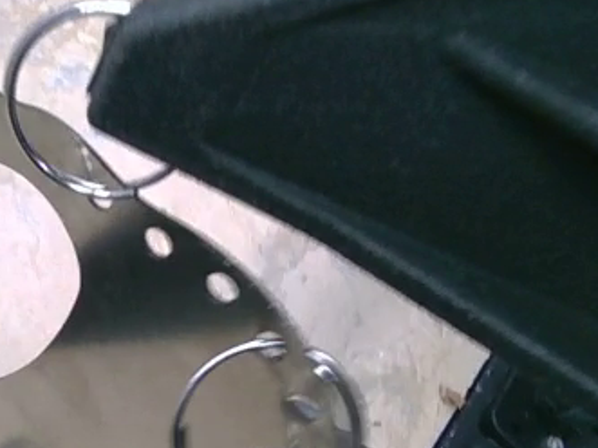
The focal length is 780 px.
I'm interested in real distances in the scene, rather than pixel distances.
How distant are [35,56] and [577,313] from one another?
40.1 centimetres

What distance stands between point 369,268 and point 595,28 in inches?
1.19

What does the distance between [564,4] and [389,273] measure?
0.030 meters

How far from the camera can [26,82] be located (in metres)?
0.420

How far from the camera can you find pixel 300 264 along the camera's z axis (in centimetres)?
44.3

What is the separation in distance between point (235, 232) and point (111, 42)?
35.5cm

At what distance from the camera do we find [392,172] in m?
0.084

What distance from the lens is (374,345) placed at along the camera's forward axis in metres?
0.438

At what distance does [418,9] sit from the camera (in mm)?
77

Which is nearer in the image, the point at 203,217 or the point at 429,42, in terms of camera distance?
the point at 429,42

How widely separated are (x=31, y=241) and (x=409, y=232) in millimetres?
315

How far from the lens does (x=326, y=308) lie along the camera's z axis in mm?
436

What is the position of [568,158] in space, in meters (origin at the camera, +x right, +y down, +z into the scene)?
(0.025, -0.006, 0.083)

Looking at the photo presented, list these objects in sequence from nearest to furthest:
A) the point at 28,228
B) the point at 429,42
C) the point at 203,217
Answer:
the point at 429,42 → the point at 28,228 → the point at 203,217

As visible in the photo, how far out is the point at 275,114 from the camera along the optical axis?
0.265ft

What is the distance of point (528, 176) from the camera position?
0.084m

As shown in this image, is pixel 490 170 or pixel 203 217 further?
pixel 203 217

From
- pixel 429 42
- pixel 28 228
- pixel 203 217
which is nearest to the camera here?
pixel 429 42

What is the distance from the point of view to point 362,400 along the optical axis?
41.5 cm

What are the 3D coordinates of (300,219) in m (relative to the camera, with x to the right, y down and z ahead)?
(0.000, 0.000, 0.085)

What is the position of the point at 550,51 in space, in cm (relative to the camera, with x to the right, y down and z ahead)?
(2.2, -1.5, 7.9)
